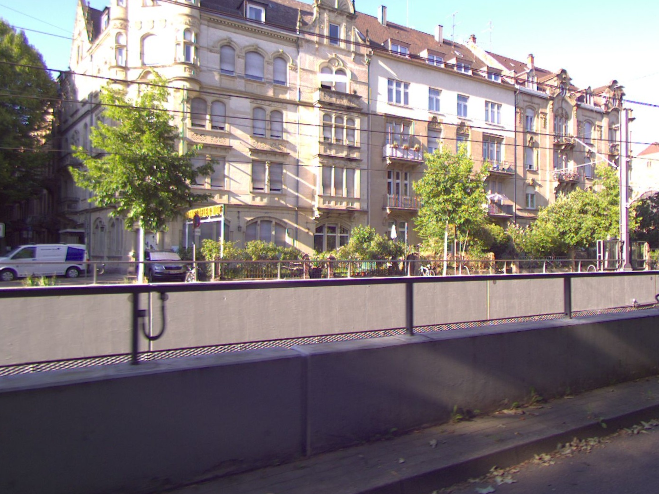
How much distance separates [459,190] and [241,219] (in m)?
13.9

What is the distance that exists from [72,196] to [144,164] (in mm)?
24530

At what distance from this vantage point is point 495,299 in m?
15.1

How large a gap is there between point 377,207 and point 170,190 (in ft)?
61.1

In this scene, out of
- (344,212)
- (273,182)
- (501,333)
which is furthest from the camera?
(344,212)

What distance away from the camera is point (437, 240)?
103 ft

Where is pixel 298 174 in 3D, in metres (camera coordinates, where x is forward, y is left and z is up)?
(32.35, 2.15, 4.79)

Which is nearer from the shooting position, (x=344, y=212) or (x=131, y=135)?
(x=131, y=135)

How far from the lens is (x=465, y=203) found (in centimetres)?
2490

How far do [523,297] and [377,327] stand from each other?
6001mm

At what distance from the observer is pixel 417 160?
1433 inches

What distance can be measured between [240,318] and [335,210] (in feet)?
75.7

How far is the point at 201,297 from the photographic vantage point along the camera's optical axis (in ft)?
35.0

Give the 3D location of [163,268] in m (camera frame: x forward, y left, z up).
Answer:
(23.70, 8.18, -1.02)

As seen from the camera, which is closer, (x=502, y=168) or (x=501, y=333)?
(x=501, y=333)

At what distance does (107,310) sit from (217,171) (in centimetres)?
2132

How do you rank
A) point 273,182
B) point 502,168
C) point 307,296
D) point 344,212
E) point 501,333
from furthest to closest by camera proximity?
point 502,168, point 344,212, point 273,182, point 501,333, point 307,296

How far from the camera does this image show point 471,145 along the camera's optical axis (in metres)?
40.2

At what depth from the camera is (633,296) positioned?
742 inches

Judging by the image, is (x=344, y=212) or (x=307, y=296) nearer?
(x=307, y=296)

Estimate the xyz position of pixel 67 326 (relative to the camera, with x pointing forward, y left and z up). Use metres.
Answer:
(9.49, 5.12, -1.49)

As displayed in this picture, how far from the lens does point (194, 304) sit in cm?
1059

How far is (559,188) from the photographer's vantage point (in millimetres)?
45989
